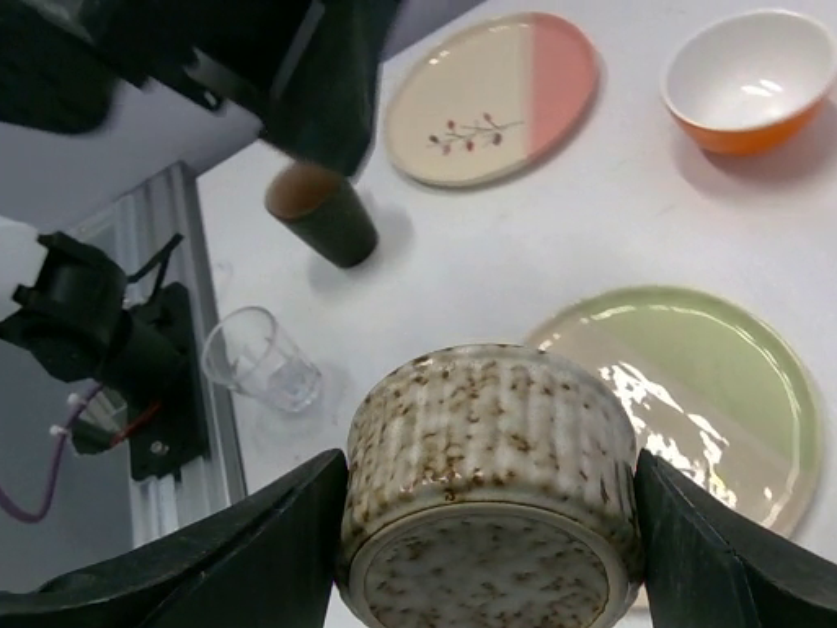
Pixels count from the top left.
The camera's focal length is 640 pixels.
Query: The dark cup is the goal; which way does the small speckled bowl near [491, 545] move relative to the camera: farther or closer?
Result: farther
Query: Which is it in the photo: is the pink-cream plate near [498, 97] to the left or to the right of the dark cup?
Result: right
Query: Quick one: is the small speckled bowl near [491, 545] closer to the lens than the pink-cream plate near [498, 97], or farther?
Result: closer
